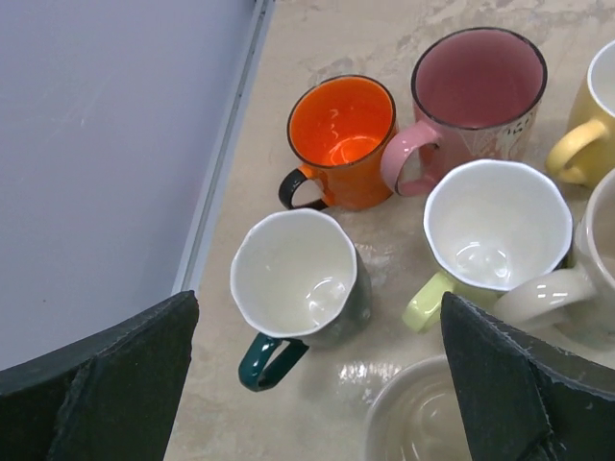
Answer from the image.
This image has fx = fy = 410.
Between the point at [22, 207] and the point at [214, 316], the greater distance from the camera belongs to the point at [214, 316].
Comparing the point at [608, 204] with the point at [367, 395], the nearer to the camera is the point at [608, 204].
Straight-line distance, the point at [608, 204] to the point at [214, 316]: 320 mm.
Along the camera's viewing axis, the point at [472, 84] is 276 mm out.
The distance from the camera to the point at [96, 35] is 361 mm.
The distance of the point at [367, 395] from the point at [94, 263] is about 257 mm.
